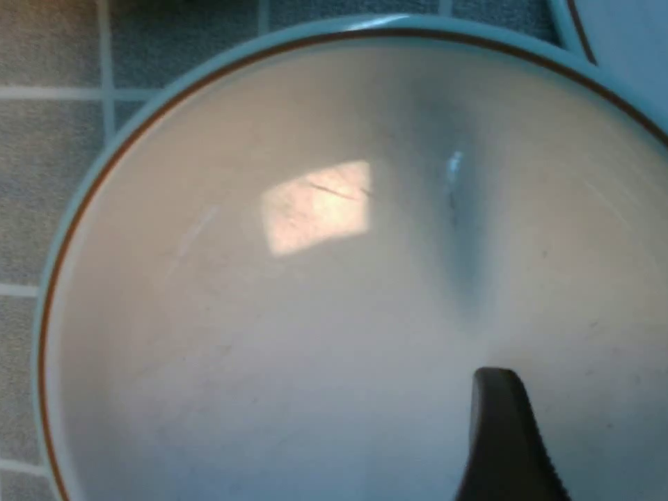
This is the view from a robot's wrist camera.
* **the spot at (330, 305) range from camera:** 0.123 metres
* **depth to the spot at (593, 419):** 0.114 metres
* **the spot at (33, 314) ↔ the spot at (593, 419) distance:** 0.130 metres
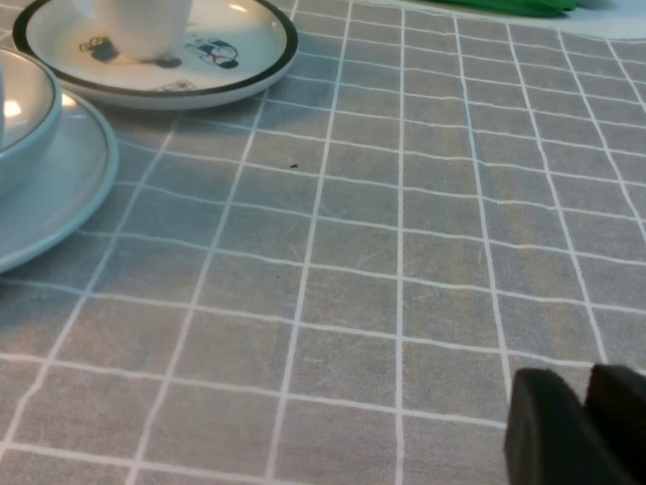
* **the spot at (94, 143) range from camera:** 0.339 metres
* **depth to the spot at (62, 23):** 0.448 metres
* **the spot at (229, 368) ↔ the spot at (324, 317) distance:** 0.051 metres
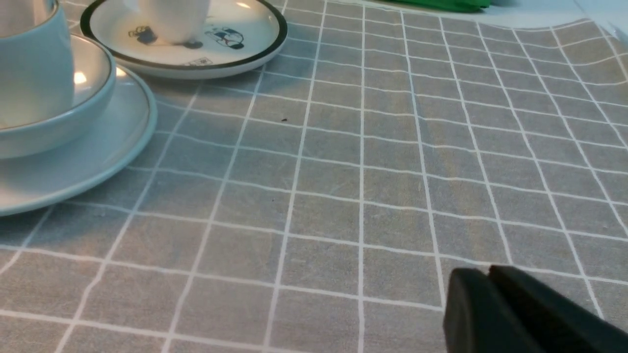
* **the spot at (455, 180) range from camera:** 0.342 metres
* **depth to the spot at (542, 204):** 0.335 metres
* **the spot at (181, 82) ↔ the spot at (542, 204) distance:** 0.312 metres
